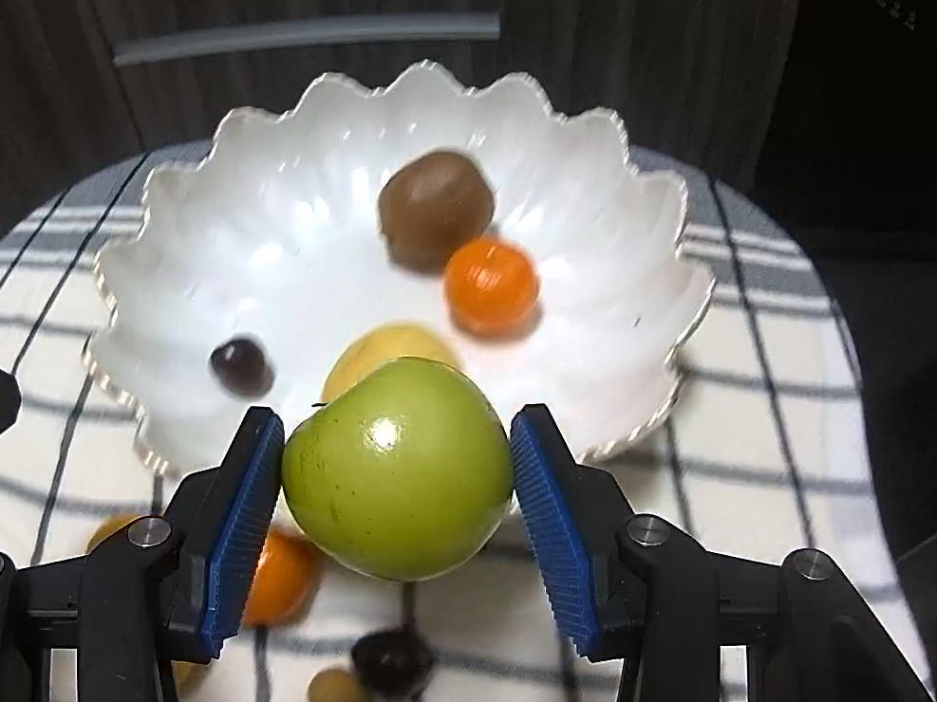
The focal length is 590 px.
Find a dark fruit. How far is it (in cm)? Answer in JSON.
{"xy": [395, 664], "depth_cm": 17.2}
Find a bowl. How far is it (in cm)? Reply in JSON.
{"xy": [257, 240], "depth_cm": 34.1}
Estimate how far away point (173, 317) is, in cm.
28.5
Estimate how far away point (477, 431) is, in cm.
10.8
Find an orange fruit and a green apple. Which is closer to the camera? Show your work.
Orange fruit: at (490, 278), depth ≈ 27.0 cm
Green apple: at (400, 475), depth ≈ 10.0 cm
Depths: 10.0 < 27.0
Answer: green apple
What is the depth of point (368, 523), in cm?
9.9
